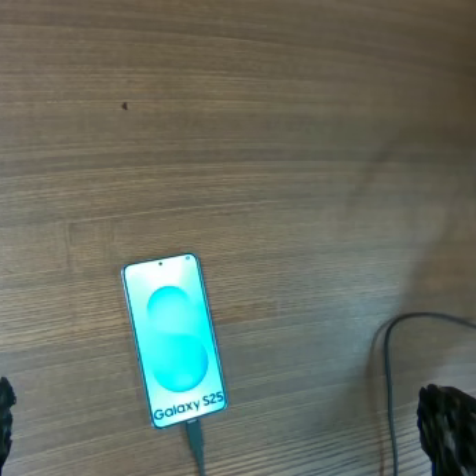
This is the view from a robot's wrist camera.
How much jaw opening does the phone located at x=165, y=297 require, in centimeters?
6.8 centimeters
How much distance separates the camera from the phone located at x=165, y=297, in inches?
15.7 inches
